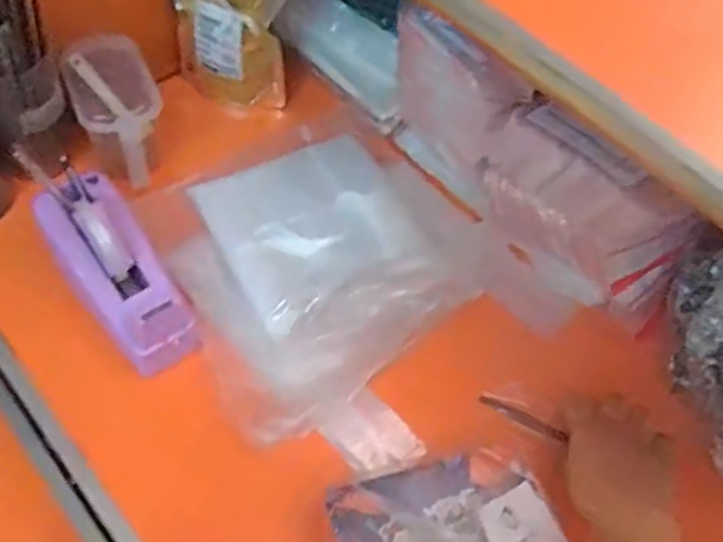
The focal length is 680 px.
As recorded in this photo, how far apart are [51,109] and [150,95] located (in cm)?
10.5

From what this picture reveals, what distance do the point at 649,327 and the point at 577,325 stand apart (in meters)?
0.07

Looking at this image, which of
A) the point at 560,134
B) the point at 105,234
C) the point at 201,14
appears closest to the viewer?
the point at 105,234

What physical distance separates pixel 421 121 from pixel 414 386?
329mm

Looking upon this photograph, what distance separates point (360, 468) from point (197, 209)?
32.1cm

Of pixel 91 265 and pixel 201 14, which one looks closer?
pixel 91 265

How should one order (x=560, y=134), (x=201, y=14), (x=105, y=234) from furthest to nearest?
(x=201, y=14) → (x=560, y=134) → (x=105, y=234)

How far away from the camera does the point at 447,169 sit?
82.0cm

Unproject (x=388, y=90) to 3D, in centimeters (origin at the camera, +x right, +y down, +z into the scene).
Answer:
(3.2, -22.6, 87.1)

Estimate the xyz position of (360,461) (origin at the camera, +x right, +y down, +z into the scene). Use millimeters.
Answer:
(-2, 172, 616)

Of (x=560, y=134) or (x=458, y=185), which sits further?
(x=458, y=185)

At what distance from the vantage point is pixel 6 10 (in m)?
0.64

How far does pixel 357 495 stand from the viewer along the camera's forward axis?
55.9 cm

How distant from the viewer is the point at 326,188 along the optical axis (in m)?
0.77

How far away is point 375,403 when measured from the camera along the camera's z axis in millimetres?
637

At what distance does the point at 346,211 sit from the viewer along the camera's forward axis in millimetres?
756

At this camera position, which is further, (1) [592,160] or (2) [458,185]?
(2) [458,185]

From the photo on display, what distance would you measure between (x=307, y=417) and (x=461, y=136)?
366 mm

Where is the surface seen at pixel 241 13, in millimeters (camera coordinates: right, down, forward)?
(-136, -288, 771)

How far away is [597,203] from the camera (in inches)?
26.71

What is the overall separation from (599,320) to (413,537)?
0.30 m

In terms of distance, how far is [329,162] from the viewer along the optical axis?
789 millimetres

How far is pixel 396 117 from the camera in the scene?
84.3 centimetres
